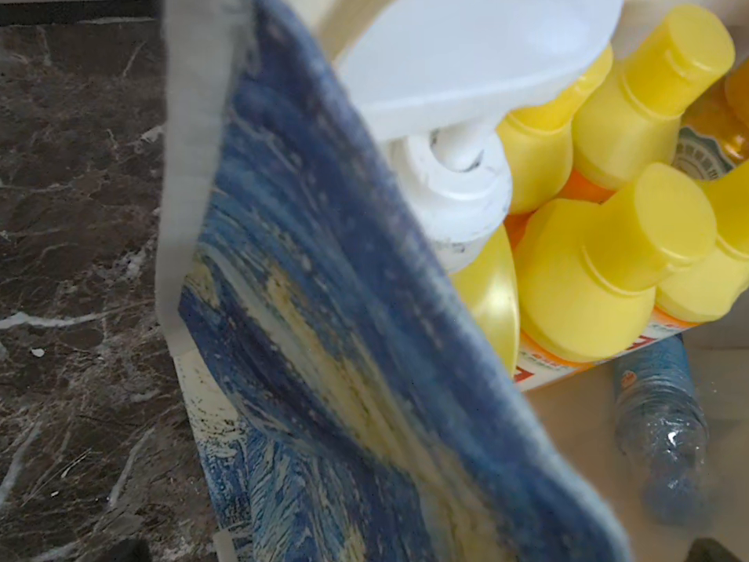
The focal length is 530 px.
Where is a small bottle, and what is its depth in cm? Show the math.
Location: (661, 421)
Edge pixels: (619, 448), (705, 423)
Span in the image = sqrt((705 - 619)^2 + (448 - 423)^2) = 90 px
Physical span ≈ 5.2 cm
Distance from the camera = focal length * physical span / span in the image = 530 * 5.2 / 90 = 30.6 cm
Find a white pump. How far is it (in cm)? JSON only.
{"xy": [499, 29], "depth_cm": 7.8}
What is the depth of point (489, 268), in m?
0.142
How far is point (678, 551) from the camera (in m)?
0.279
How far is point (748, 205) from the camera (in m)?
0.165
